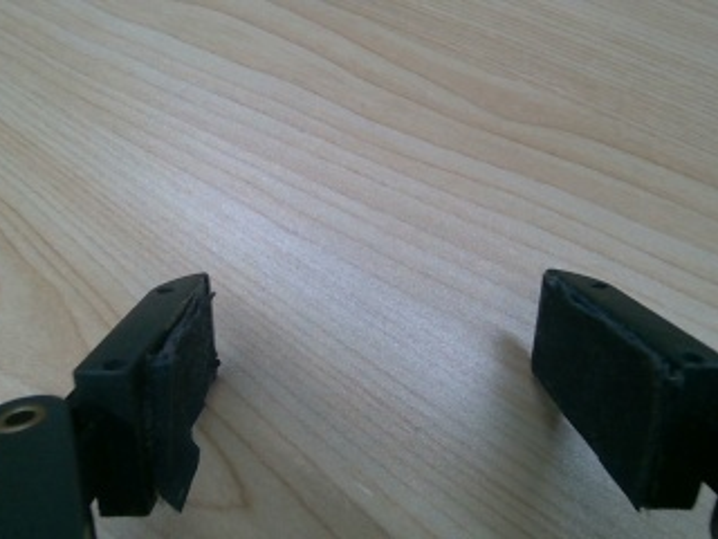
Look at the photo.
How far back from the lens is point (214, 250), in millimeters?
About 119 mm
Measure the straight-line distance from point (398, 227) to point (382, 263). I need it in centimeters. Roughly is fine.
About 1 cm
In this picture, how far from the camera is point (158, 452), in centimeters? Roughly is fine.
About 6 cm
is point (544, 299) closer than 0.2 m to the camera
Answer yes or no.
Yes
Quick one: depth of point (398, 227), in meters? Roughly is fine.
About 0.12 m
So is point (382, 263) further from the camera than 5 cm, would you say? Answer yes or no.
Yes
